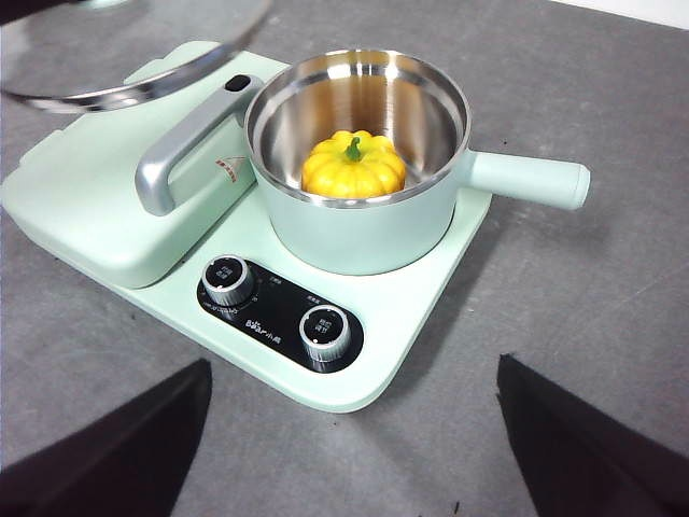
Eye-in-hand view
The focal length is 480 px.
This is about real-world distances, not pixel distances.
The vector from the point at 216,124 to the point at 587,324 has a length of 33.2 cm.
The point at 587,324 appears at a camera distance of 39.3 cm.
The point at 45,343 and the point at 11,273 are 9.4 cm apart.
